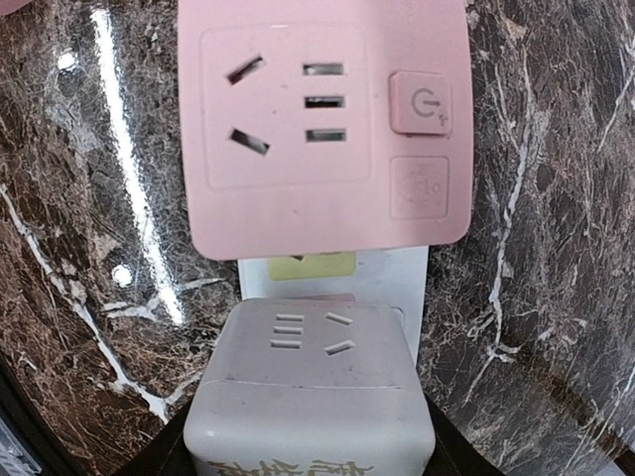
point (169, 166) compared to point (467, 428), nearer: point (467, 428)
point (247, 424) z distance from camera: 6 cm
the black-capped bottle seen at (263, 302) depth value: no black-capped bottle visible
pixel of the pale grey cube plug: (308, 387)
